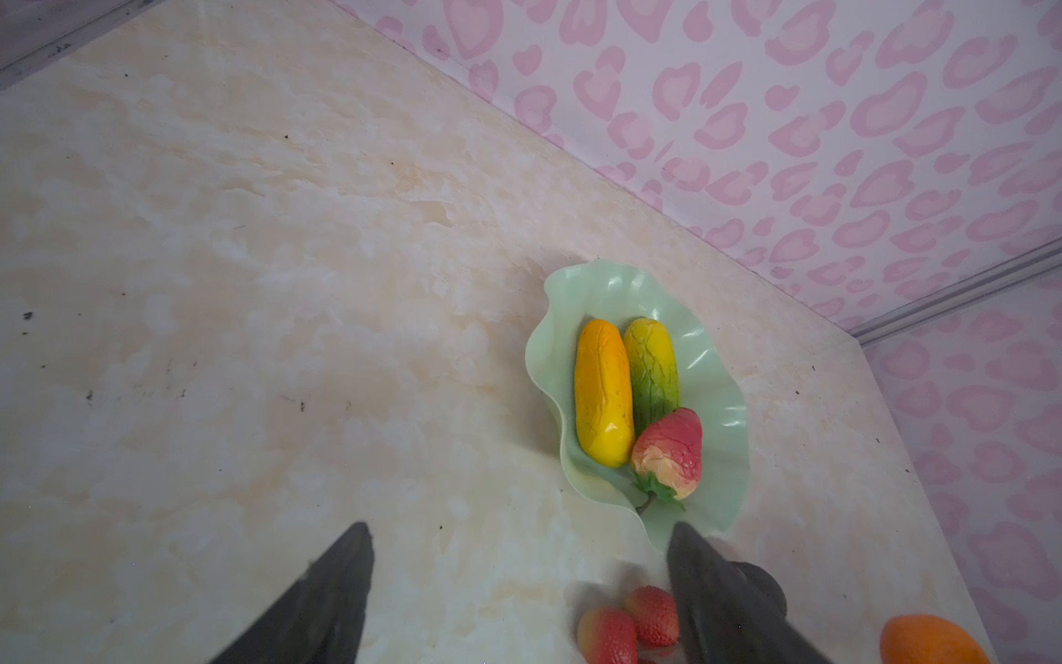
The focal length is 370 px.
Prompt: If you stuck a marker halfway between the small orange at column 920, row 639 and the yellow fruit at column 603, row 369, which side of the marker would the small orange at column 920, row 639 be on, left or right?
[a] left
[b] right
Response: [b] right

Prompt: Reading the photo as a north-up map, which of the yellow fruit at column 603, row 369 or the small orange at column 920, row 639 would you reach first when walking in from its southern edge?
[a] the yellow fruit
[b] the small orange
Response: [b] the small orange

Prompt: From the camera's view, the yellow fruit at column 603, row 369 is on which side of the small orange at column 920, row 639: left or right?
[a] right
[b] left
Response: [b] left

